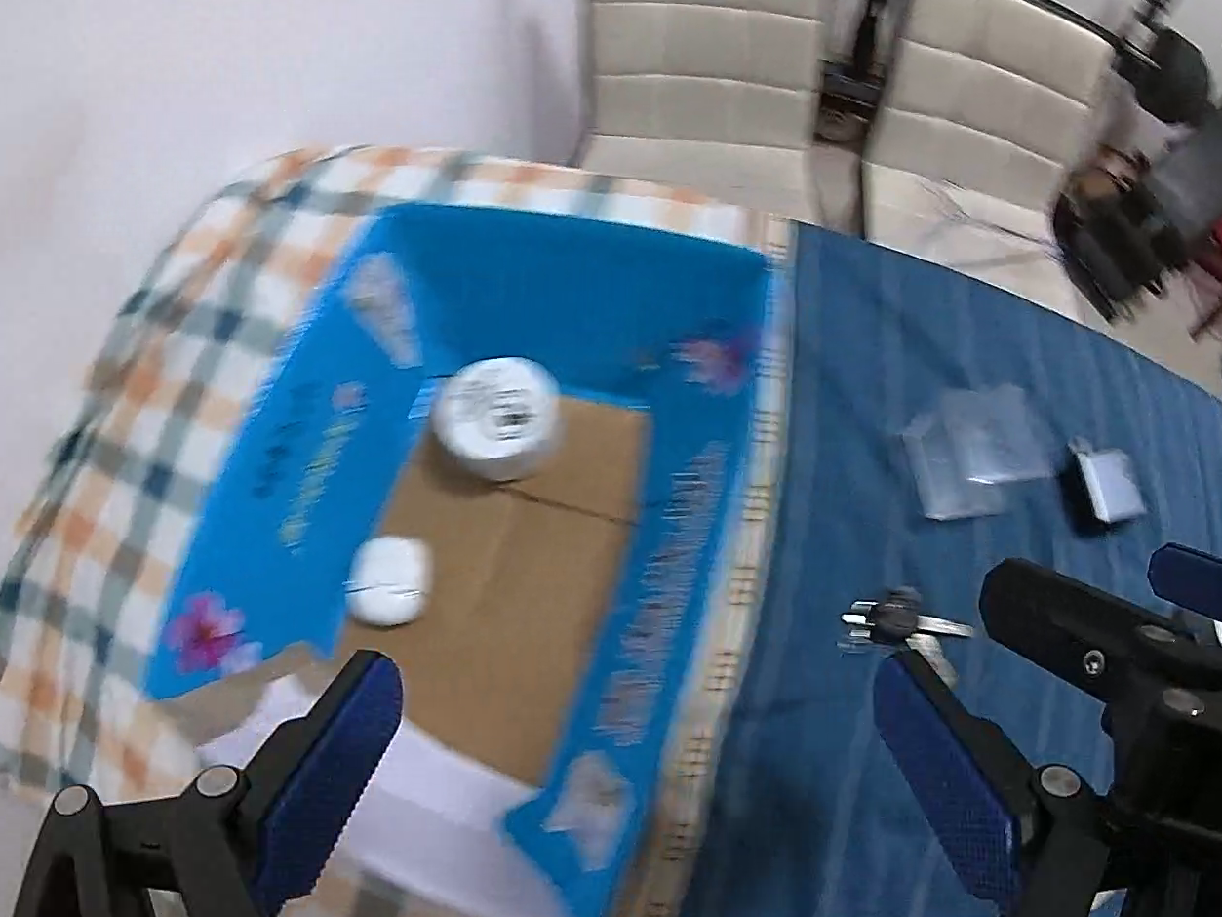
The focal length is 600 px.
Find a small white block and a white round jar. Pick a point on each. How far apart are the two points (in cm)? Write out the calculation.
Small white block: at (1107, 483), depth ≈ 32.6 cm
White round jar: at (498, 418), depth ≈ 33.3 cm
Offset across the image ≈ 41.3 cm
Depth offset = 33.3 - 32.6 = 0.7 cm
Distance = √(offset across the image² + depth offset²) = √(41.3² + 0.7²) = 41.3 cm
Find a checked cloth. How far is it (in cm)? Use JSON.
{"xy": [173, 362], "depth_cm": 39.3}
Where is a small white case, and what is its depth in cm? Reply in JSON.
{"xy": [390, 579], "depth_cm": 31.7}
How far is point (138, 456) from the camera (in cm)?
36.6
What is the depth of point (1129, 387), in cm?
38.1
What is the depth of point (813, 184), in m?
0.883
